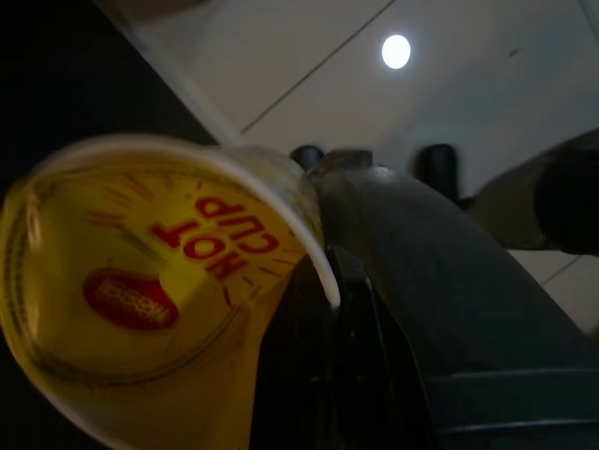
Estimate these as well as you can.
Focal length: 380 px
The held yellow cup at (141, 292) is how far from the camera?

I'd say 12.0 centimetres.

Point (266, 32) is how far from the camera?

I'd say 53.7 centimetres.

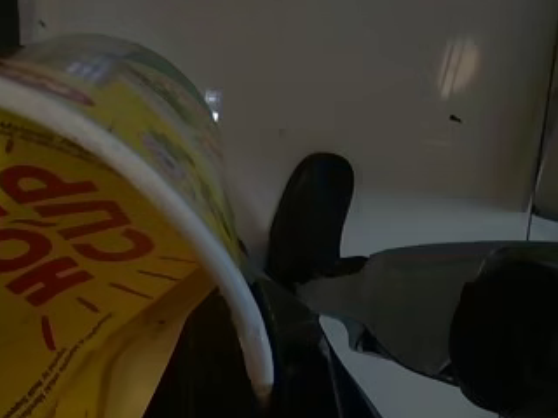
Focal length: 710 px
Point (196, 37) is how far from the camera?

I'd say 61.8 centimetres.

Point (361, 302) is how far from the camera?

I'd say 54.2 centimetres.

